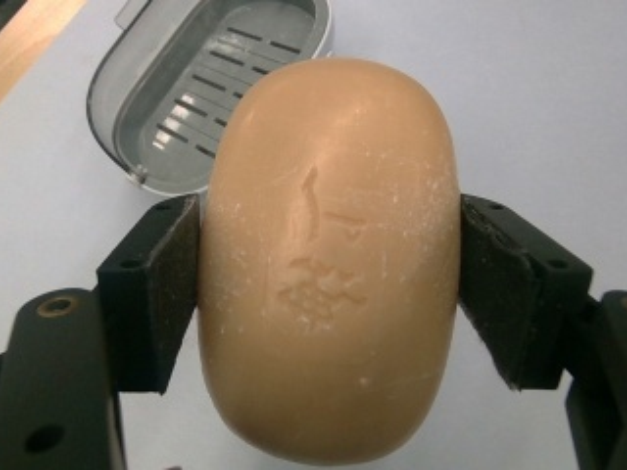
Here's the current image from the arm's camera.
Tell me the distance from the viewpoint to the spot at (289, 136). [metres] Number only.
0.084
Given the grey soap dish near (177, 108) and the spot at (394, 371), return the one closer to the camera.
spot at (394, 371)
What's the distance from my viewpoint to the spot at (614, 322) (metres)? Number only.
0.067
depth from camera for the spot at (81, 100)
[metres] Number only.
0.258
Compute the depth of the spot at (545, 408) in camera coordinates. [metres] Number only.
0.207
How far is the spot at (616, 102) from where the picture was taken (metres)? Number only.
0.231
